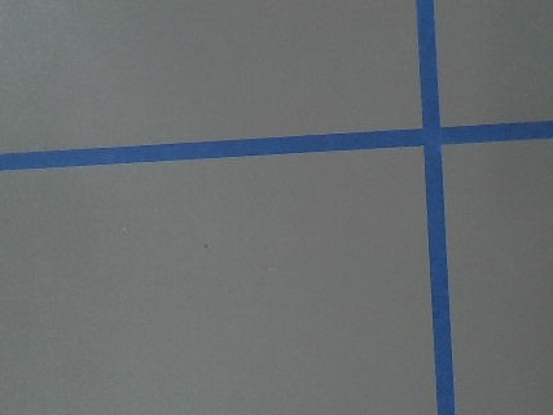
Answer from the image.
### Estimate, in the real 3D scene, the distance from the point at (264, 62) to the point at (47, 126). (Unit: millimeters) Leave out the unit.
135

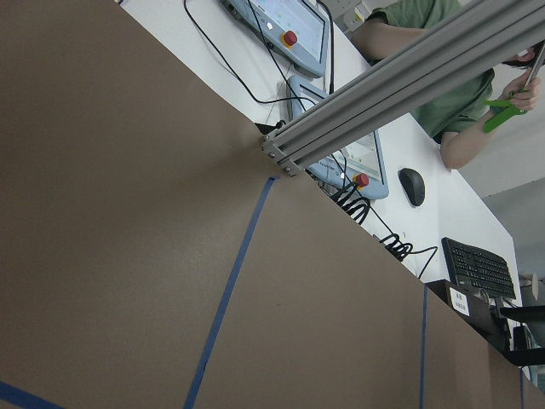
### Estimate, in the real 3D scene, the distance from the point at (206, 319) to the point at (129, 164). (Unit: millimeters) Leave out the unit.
180

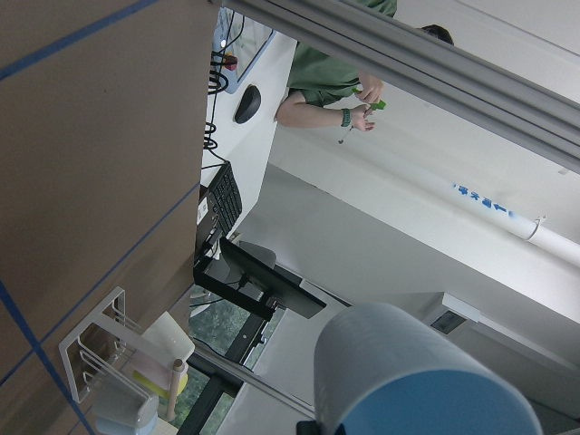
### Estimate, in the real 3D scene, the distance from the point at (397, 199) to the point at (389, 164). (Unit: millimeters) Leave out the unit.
220

